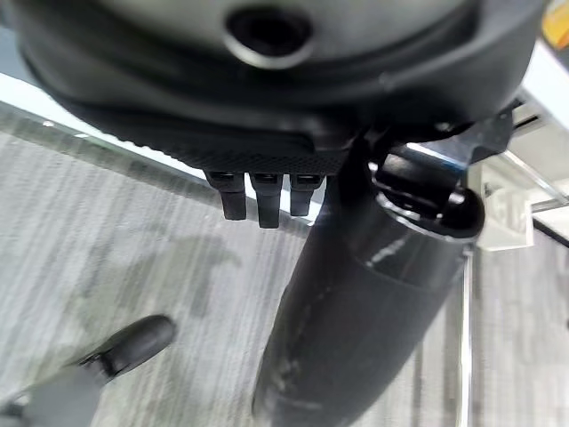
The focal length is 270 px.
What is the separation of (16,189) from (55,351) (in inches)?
11.41

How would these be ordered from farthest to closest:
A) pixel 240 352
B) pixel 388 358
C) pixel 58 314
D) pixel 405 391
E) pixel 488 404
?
pixel 488 404 > pixel 405 391 > pixel 240 352 > pixel 58 314 > pixel 388 358

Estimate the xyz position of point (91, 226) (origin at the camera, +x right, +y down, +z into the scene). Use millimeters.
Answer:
(-391, 5, 513)

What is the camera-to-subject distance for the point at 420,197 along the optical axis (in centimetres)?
6.3

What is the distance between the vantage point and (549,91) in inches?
9.73

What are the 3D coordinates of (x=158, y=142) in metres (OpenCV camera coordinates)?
(-0.032, -0.019, 0.063)

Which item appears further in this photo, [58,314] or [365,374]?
[58,314]

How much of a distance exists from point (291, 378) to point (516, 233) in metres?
1.054

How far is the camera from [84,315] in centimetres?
48.9

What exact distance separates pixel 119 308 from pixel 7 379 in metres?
0.185

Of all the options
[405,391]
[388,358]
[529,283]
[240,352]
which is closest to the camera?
[388,358]

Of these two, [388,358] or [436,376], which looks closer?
[388,358]

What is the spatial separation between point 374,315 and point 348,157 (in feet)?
0.131

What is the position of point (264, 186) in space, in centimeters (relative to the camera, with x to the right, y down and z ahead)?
(-1.6, -1.8, 13.3)

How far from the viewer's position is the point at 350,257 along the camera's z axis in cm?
6.4

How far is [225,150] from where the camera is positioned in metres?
0.067

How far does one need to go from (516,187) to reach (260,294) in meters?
0.896

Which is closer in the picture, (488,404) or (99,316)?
(99,316)

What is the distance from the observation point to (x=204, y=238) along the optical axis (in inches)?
23.58

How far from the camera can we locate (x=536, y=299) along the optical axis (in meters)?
1.097

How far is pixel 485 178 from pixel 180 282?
0.945 metres

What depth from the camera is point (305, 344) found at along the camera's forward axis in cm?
7.9

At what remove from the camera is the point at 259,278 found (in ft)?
2.095
